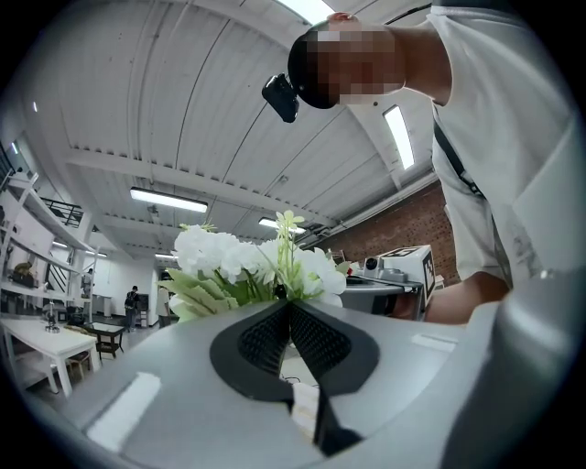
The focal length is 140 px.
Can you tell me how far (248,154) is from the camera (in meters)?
1.790

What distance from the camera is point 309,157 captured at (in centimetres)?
204.9

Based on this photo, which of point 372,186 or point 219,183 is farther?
point 372,186

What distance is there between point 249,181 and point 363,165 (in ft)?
7.165

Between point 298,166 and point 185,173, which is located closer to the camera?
point 185,173

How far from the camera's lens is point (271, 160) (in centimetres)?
199.1

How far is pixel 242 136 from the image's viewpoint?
150.2cm

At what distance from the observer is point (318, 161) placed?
7.101 ft

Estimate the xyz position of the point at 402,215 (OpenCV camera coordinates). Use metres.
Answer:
(2.684, -0.383, 2.802)

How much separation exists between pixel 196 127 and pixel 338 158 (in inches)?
84.41

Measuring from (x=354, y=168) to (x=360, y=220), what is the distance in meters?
1.539

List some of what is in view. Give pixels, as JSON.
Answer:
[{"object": "flowers", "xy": [243, 267]}]

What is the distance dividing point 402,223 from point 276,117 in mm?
3396

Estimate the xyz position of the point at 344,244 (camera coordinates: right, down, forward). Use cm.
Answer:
(153.0, 36.1, 379.8)

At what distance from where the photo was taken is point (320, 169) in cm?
233.3

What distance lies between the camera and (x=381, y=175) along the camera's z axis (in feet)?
8.747

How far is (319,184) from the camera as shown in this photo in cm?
274.0

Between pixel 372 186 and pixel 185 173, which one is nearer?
pixel 185 173
